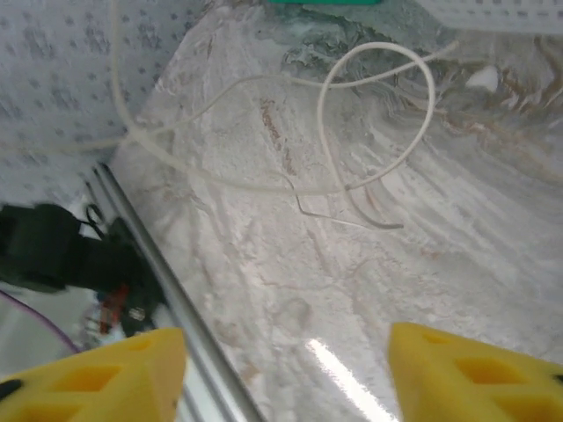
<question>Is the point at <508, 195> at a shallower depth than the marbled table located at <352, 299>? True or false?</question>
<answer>true</answer>
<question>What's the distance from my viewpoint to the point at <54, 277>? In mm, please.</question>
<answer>About 355 millimeters from the camera.</answer>
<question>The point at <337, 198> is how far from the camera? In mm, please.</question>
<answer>I'd say 280 millimeters.</answer>
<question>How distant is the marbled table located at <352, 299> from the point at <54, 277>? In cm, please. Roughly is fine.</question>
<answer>31 centimeters or so.</answer>
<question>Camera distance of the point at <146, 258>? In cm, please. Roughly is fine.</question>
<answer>I'd estimate 43 centimeters.</answer>
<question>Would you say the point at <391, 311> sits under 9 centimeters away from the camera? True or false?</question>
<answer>false</answer>
